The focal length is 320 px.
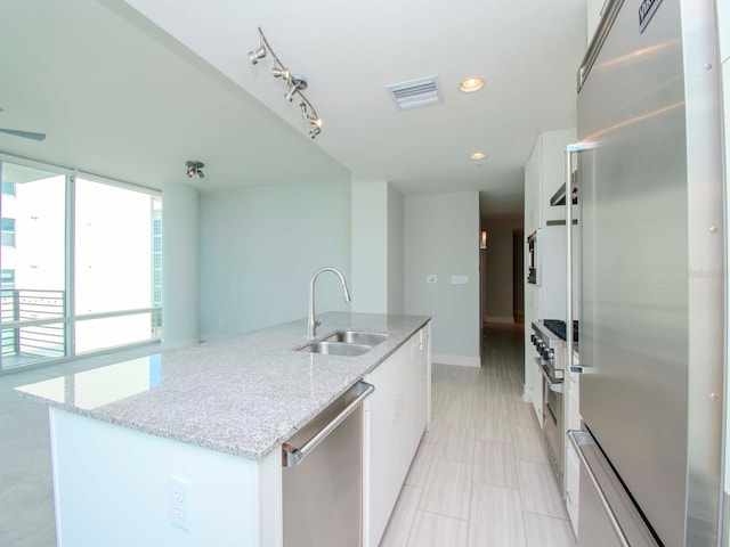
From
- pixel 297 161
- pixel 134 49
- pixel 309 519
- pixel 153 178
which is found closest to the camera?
pixel 309 519

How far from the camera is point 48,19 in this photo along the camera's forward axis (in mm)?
1818

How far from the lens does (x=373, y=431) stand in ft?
4.64

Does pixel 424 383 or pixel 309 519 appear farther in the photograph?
pixel 424 383

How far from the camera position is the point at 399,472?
6.04 feet

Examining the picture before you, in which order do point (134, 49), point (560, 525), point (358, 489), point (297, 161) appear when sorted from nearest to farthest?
point (358, 489)
point (560, 525)
point (134, 49)
point (297, 161)

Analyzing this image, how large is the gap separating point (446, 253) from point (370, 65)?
3367mm

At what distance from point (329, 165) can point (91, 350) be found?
4.79 meters

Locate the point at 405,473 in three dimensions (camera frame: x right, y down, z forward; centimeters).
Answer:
(25, 124, 198)

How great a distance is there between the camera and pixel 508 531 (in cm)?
166

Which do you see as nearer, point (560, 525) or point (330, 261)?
point (560, 525)

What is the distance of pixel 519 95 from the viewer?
211 centimetres

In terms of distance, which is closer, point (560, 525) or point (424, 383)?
point (560, 525)

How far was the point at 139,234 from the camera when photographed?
5938mm

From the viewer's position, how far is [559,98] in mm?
2143

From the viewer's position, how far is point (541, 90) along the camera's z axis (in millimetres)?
2049

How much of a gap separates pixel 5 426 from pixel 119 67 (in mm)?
3103

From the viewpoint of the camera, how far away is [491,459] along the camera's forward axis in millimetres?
2303

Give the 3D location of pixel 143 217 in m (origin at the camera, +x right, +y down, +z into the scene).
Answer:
(-4.17, -1.06, 5.97)

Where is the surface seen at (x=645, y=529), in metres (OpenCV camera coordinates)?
(0.58, 0.53, 0.66)

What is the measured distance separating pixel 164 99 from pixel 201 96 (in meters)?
0.34

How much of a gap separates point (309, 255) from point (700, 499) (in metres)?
5.06

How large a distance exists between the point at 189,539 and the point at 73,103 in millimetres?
3584
